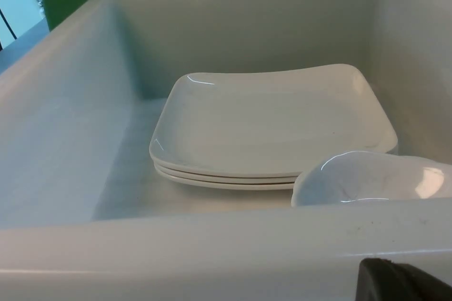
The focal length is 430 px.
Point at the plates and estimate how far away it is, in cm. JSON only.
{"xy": [267, 119], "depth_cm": 48.6}
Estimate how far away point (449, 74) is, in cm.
39.9
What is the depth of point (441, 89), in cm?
41.3
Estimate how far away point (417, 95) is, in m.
0.463
